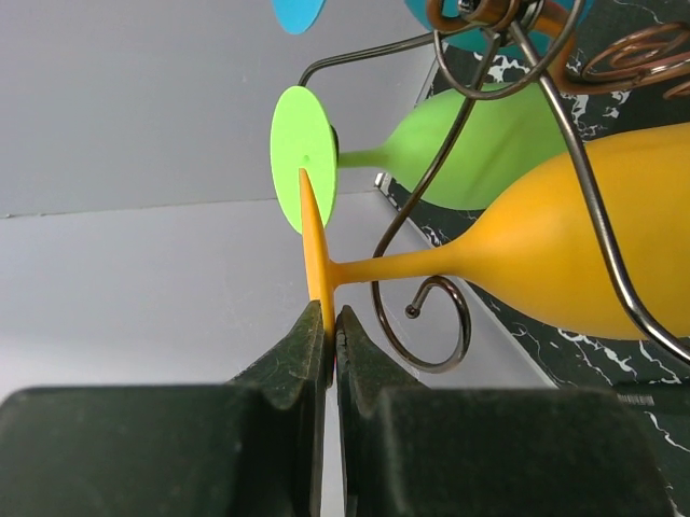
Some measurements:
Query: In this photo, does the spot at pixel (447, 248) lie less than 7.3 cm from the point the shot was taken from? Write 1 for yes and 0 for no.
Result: 0
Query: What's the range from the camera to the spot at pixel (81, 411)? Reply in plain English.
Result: 3.3 cm, roughly.
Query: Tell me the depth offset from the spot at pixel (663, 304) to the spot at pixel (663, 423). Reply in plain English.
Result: The spot at pixel (663, 423) is 26.0 cm farther back.
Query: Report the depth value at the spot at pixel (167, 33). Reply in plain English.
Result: 43.9 cm or so.
